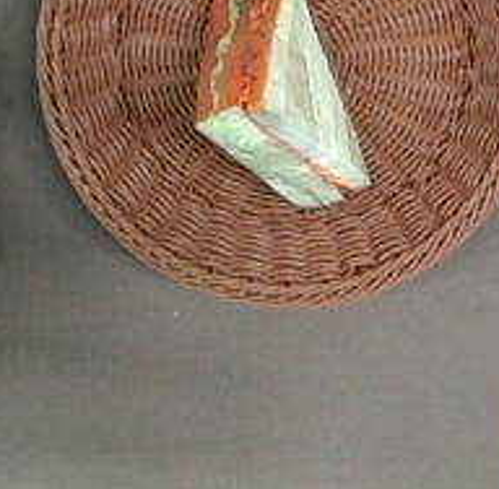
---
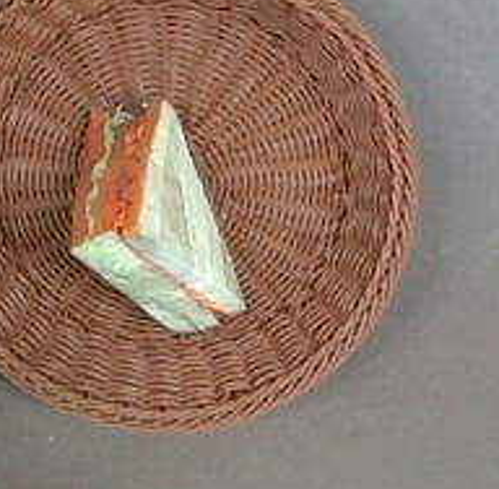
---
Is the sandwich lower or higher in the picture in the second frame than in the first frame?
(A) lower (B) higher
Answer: A
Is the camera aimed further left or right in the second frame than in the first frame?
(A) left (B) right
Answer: B
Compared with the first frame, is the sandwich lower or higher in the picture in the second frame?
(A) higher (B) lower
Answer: B
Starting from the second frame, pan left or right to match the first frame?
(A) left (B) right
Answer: A
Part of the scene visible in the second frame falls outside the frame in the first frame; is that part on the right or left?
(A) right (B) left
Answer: A
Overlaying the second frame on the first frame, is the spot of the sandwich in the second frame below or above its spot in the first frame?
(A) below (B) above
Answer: A
